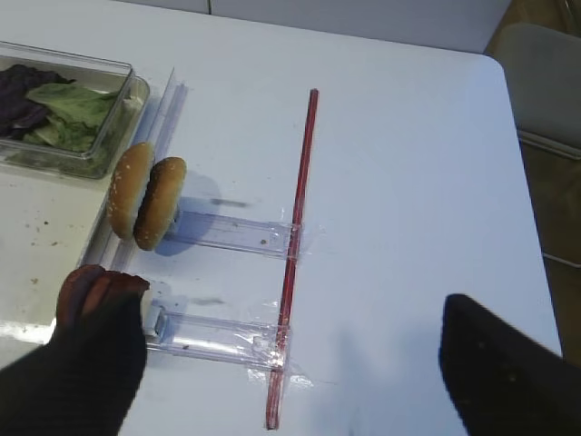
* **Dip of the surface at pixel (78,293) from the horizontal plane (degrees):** 57
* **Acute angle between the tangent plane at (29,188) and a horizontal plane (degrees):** 1
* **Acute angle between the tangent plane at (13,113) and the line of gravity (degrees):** 67
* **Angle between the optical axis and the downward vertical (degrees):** 30
